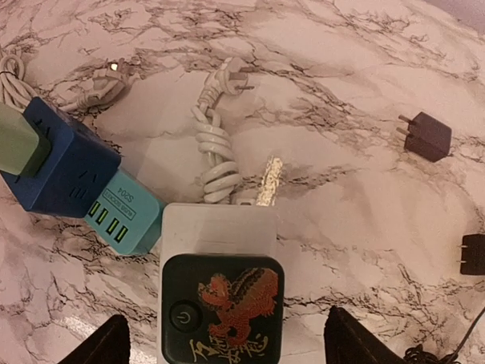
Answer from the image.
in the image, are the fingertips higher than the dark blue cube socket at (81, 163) No.
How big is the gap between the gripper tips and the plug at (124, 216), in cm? Roughly 12.6cm.
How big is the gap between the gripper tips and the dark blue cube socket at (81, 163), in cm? Roughly 13.1cm.
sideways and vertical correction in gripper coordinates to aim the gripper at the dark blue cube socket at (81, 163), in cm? 9.0cm left and 3.3cm up.
